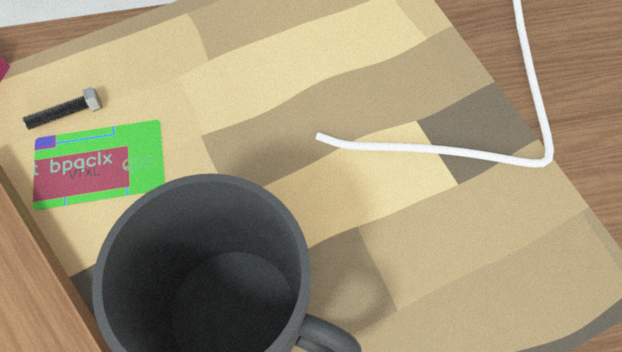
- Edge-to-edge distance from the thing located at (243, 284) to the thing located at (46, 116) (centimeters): 12.9
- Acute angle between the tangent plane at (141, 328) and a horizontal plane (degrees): 87
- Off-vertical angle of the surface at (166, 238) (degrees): 3
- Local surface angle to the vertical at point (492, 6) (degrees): 90
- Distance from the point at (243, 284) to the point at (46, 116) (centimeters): 18.0
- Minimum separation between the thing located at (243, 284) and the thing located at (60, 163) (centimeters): 5.6
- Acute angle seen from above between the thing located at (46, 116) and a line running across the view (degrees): 24
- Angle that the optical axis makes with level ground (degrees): 66
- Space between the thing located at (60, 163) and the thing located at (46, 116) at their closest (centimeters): 0.6
